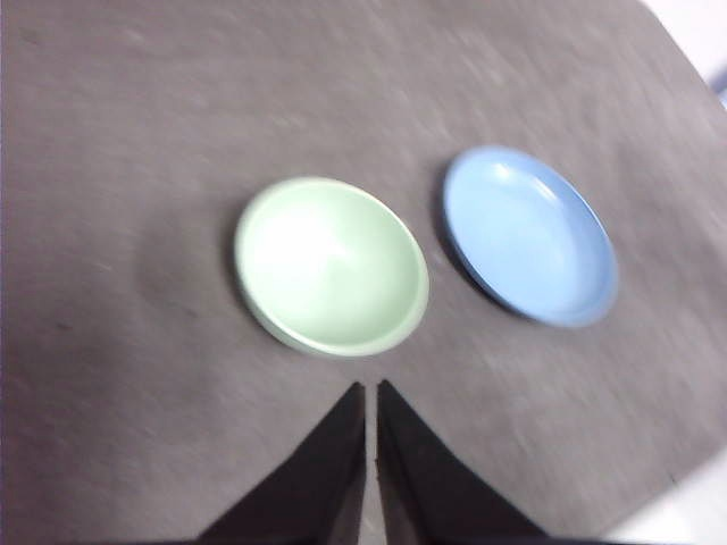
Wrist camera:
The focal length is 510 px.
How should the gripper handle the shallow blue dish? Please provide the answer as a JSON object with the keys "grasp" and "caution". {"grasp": "Pinch the rim with one finger on the inside and one on the outside.", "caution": "Apply gentle force and keep the dish level while lifting."}
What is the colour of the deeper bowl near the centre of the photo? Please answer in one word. Green
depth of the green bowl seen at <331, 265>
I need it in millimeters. About 400 mm.
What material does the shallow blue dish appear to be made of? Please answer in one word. Plastic
